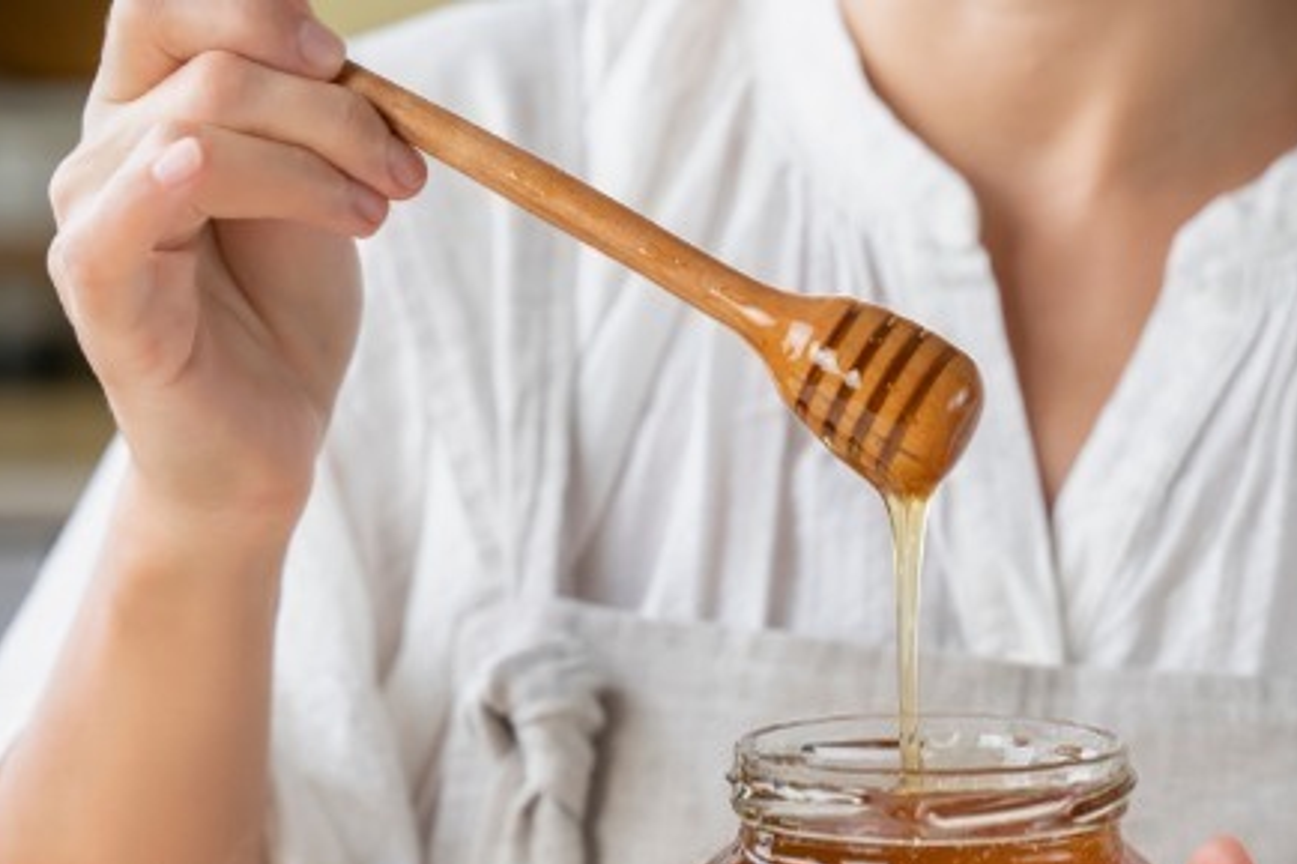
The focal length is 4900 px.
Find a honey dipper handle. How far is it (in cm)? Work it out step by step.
Position in the image: (575, 207)
Edges: (342, 70), (778, 321)
Size in pixels = √((778 - 342)² + (321 - 70)²) = 503 px
Real size ≈ 9.4 cm
Distance from the camera = focal length · real size / size in pixels = 4900 · 9.4 / 503 = 91.6 cm
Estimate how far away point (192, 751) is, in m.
1.037
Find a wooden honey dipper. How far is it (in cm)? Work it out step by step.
Position in the image: (793, 333)
Edges: (345, 70), (966, 440)
Size in pixels = √((966 - 345)² + (440 - 70)²) = 723 px
Real size ≈ 13.3 cm
Distance from the camera = focal length · real size / size in pixels = 4900 · 13.3 / 723 = 90.1 cm
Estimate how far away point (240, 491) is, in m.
1.001
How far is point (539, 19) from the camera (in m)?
1.195
